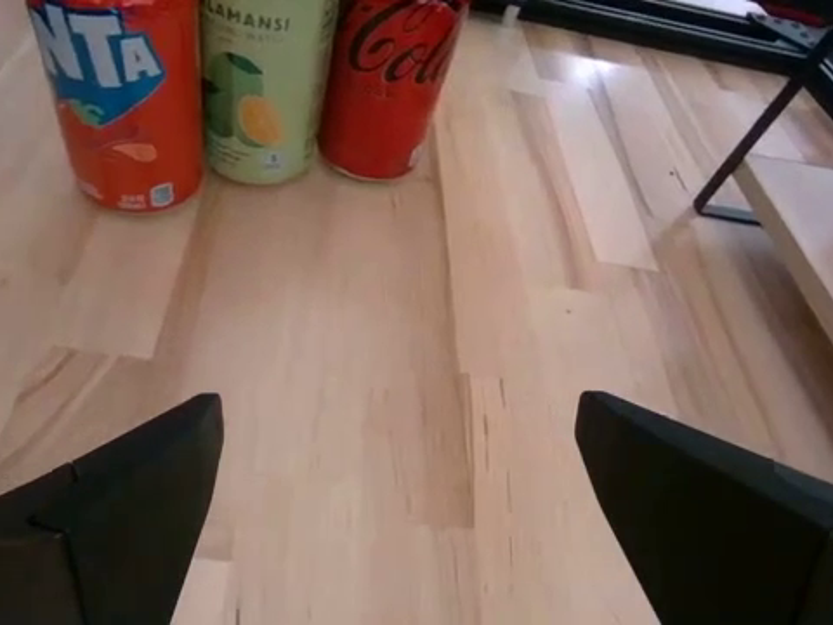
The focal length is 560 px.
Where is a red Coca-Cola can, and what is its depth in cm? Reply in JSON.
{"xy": [398, 33], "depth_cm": 26.4}
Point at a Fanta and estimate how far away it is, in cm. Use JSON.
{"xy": [120, 44], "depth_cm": 21.4}
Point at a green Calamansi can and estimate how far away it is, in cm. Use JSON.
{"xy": [266, 35], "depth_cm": 24.6}
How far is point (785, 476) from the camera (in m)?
0.069
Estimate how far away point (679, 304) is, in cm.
32.6
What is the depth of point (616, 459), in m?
0.092
